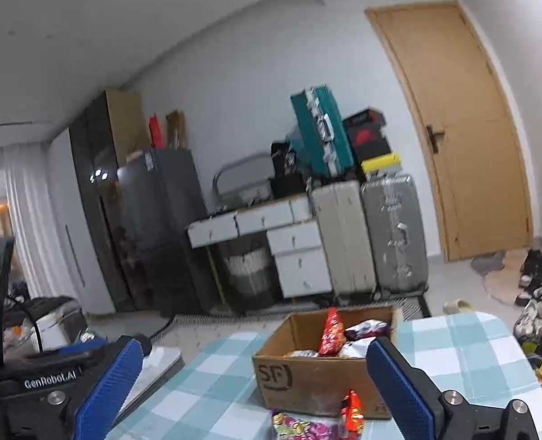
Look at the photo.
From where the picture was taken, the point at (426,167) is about 2.09 metres away.
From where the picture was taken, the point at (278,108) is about 2.44 metres away.
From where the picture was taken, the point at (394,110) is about 2.11 metres away.
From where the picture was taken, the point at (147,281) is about 2.76 metres away.
